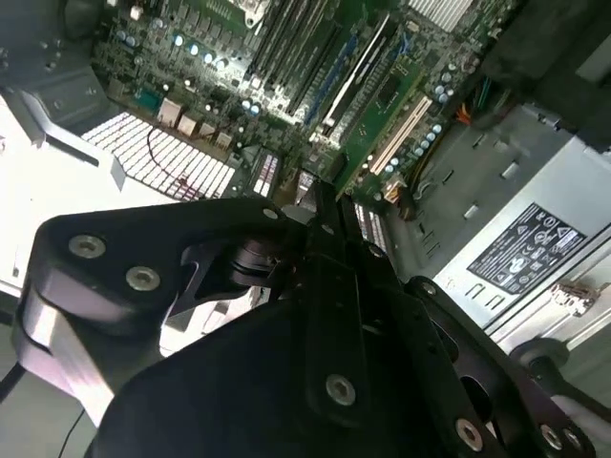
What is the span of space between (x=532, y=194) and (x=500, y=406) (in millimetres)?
189

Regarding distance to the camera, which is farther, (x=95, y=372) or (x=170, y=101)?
(x=170, y=101)

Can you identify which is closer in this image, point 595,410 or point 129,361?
point 129,361

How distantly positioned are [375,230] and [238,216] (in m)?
0.283

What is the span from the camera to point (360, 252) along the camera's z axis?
0.405ft

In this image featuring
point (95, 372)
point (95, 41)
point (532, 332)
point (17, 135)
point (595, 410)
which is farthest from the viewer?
point (532, 332)

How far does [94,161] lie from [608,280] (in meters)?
0.577

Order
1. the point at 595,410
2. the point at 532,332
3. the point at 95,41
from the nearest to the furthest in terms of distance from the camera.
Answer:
1. the point at 95,41
2. the point at 595,410
3. the point at 532,332

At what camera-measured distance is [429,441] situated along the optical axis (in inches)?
2.54

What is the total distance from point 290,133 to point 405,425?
33.7 cm

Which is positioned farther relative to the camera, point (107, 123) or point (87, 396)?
point (107, 123)

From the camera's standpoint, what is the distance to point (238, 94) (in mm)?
361

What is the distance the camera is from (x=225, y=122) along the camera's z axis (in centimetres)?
37.3

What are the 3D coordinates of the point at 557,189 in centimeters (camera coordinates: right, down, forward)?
(16.0, -2.4, 23.7)

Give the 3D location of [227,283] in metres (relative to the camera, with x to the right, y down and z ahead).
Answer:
(-0.021, 0.016, 0.106)

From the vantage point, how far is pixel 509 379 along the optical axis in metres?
0.092

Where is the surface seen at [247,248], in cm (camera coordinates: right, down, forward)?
(-1.6, 0.6, 10.7)

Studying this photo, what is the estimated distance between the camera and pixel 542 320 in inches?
20.08

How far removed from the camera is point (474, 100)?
321mm

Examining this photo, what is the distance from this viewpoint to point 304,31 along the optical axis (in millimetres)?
328

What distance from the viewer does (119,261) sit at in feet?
0.239

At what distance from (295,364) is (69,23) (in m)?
0.341

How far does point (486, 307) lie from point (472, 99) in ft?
0.579
